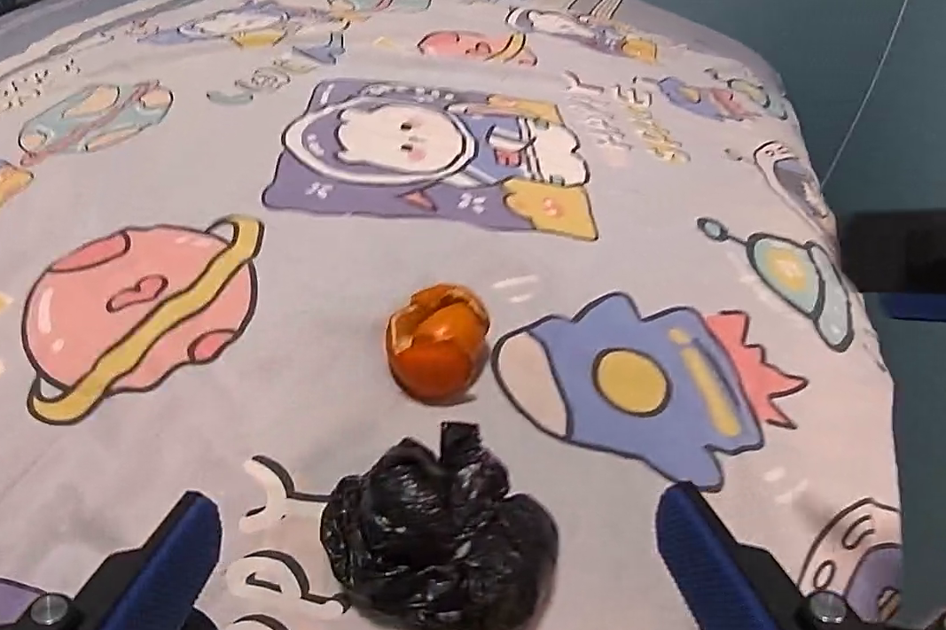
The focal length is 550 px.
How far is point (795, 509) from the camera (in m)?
0.238
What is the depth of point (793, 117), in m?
0.763
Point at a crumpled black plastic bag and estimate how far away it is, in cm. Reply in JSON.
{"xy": [442, 551], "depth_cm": 16.6}
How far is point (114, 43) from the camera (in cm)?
60.0
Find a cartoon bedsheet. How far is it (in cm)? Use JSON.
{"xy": [172, 166], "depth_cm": 38.6}
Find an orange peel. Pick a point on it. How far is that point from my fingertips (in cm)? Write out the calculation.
Where the fingertips would meet: at (437, 484), depth ≈ 13.1 cm
Orange peel: at (438, 356), depth ≈ 25.4 cm
Forward = object depth - fingertip depth = 25.4 - 13.1 = 12.3 cm
Right of the fingertips ≈ 0.0 cm
Down from the fingertips ≈ -2.8 cm
Distance = √(forward² + right² + down²) = √(12.3² + 0.0² + (-2.8)²) = 12.6 cm
